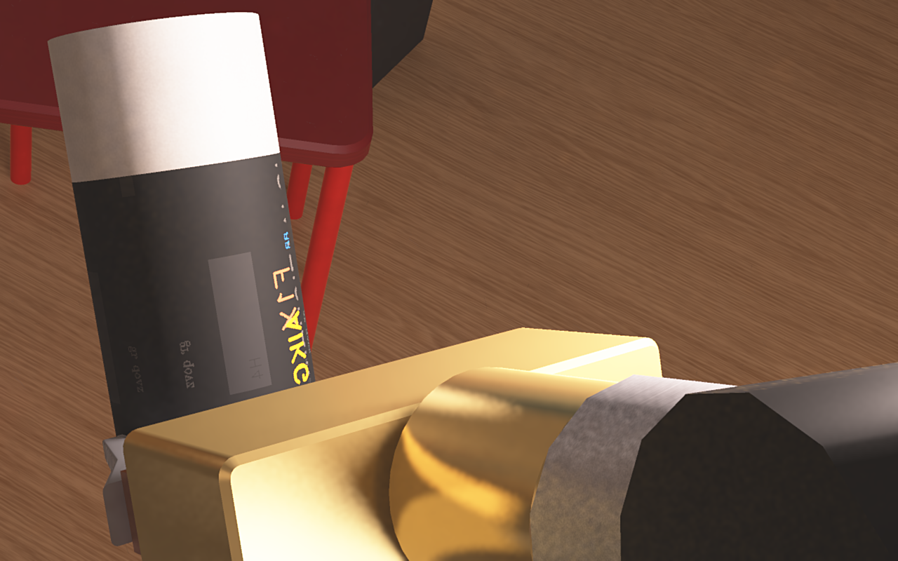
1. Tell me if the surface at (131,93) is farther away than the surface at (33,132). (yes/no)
no
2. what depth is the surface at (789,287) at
215 cm
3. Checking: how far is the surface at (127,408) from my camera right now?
39 cm
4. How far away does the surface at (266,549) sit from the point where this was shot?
28 cm
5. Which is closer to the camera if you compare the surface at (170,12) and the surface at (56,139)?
the surface at (170,12)
